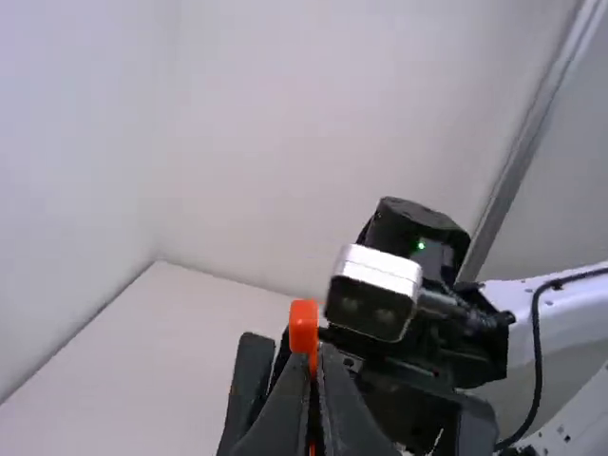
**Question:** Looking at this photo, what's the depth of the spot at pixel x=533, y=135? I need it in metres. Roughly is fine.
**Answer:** 0.78

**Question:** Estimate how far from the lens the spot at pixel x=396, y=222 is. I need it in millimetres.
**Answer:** 256

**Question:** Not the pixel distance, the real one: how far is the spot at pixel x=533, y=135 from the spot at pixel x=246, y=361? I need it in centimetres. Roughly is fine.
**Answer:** 82

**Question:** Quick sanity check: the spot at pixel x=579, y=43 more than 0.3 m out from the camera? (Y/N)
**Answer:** Y

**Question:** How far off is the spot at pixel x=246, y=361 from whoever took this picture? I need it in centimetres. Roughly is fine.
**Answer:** 19

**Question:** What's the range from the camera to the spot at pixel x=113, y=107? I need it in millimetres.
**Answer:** 632

